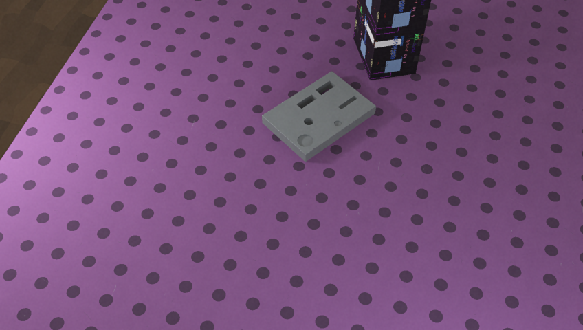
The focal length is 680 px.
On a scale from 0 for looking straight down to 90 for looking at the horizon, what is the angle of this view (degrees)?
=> 37
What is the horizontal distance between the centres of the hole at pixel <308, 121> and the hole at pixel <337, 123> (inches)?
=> 1.9
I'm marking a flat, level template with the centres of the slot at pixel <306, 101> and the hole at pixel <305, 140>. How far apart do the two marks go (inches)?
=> 3.3
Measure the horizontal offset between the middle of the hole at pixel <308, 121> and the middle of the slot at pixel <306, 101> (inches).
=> 1.7
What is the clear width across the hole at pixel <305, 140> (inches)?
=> 1.0
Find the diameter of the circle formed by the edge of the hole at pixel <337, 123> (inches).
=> 0.5
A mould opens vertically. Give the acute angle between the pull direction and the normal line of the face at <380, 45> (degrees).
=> 90
